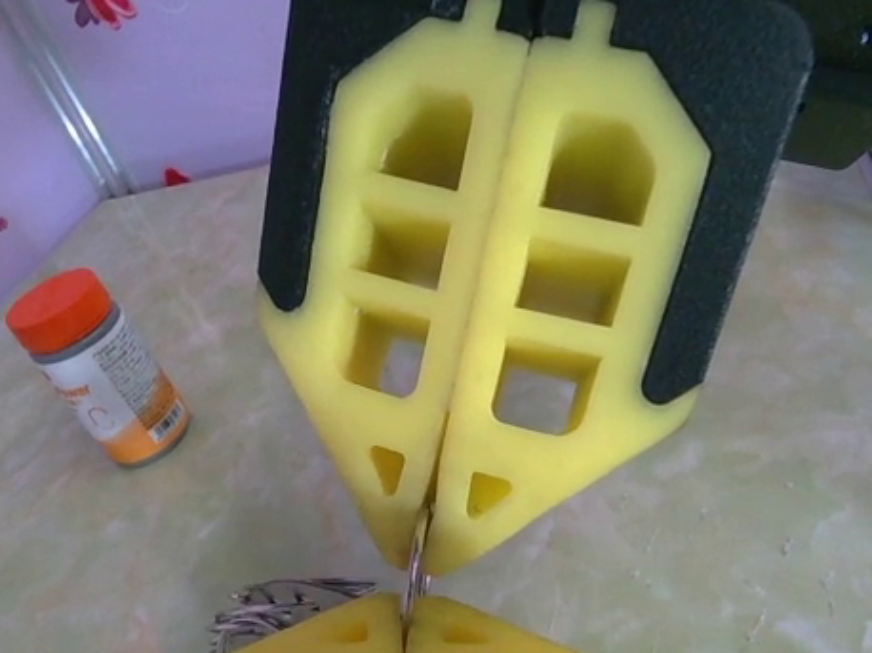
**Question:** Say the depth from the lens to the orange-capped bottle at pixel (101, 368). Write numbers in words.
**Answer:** forty centimetres

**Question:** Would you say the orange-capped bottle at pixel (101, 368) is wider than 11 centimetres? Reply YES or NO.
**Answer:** NO

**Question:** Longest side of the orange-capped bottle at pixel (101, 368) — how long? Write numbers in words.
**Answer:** twelve centimetres

